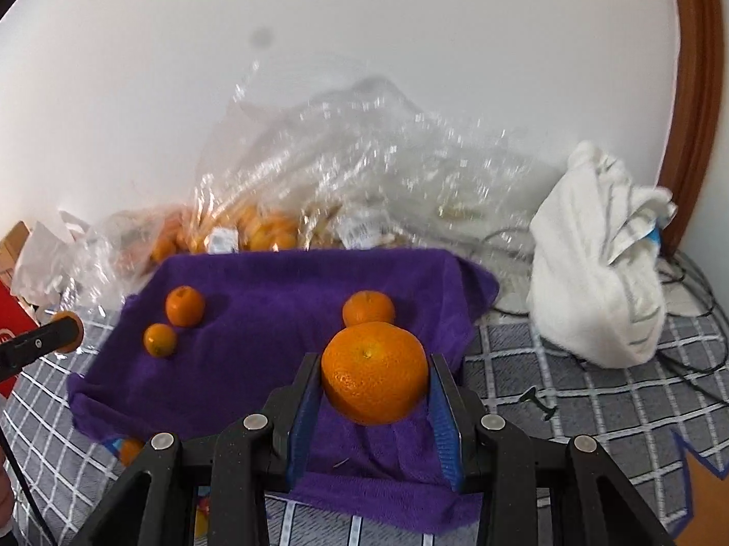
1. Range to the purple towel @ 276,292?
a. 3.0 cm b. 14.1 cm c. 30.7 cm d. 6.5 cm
c
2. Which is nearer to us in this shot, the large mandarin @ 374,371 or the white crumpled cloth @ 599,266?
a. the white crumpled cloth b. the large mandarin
b
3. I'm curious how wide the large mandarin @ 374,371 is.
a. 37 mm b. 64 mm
a
